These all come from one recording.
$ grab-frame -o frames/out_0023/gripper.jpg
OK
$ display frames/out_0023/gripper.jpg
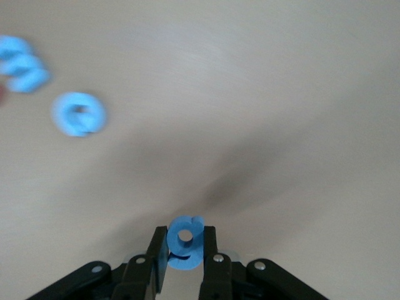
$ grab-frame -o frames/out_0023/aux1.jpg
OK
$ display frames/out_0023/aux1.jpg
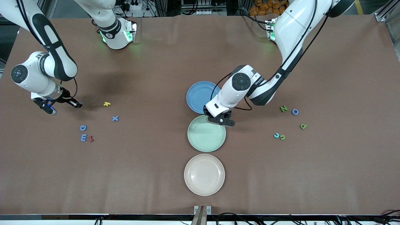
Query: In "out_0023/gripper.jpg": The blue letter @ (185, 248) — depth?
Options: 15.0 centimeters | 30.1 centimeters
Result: 15.0 centimeters
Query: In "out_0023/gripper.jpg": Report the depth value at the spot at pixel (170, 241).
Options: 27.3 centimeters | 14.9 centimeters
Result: 14.9 centimeters
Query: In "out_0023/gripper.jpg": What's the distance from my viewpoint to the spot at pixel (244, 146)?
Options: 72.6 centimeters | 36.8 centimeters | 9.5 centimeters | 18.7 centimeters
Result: 18.7 centimeters
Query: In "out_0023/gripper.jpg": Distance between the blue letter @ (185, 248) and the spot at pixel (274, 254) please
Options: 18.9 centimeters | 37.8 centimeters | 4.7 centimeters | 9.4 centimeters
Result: 9.4 centimeters
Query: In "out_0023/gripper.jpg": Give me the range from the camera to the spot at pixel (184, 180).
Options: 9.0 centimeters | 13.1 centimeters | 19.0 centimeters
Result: 19.0 centimeters
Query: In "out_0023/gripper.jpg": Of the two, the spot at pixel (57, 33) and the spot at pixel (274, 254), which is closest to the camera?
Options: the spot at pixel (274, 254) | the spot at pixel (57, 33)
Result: the spot at pixel (57, 33)
